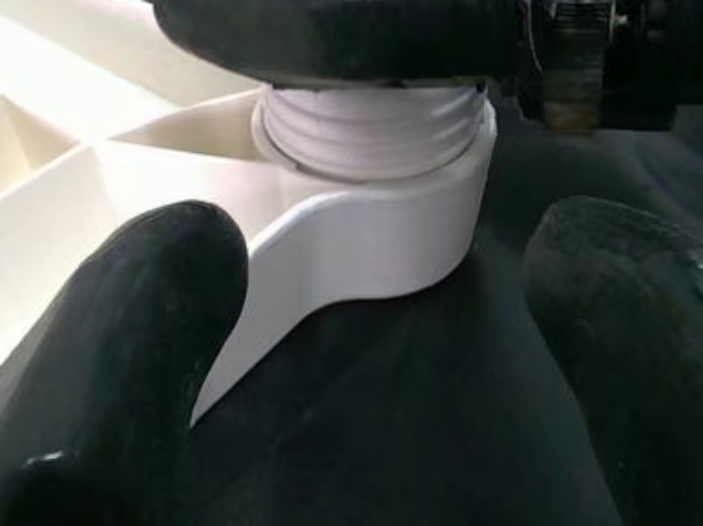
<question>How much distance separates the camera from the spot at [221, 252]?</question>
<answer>9.4 centimetres.</answer>
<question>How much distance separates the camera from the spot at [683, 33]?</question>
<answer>10.1 centimetres.</answer>
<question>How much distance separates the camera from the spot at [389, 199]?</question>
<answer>13.8 centimetres.</answer>
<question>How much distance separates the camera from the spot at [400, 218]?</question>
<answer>14.1 centimetres.</answer>
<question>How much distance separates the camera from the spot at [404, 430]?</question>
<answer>14.3 centimetres.</answer>
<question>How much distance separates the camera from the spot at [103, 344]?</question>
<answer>6.5 centimetres.</answer>
